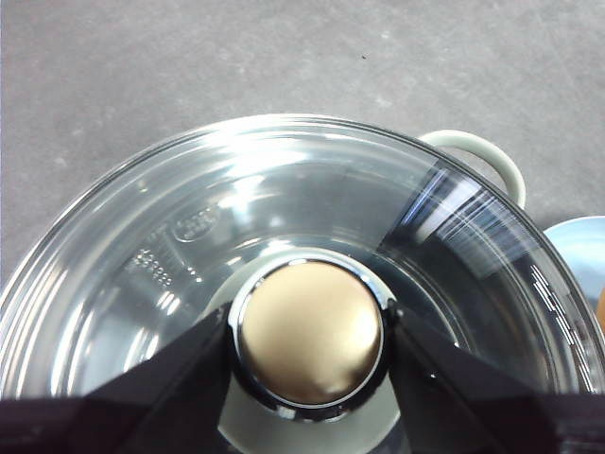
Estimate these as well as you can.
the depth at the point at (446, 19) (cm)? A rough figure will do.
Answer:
46
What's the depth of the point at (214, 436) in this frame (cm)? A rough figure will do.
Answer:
11
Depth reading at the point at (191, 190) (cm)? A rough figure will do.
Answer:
21
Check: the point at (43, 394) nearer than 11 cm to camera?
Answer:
no
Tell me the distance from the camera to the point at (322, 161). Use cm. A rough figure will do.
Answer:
22
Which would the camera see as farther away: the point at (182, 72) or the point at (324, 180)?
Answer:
point at (182, 72)
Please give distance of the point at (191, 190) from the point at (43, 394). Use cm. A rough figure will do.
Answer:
10
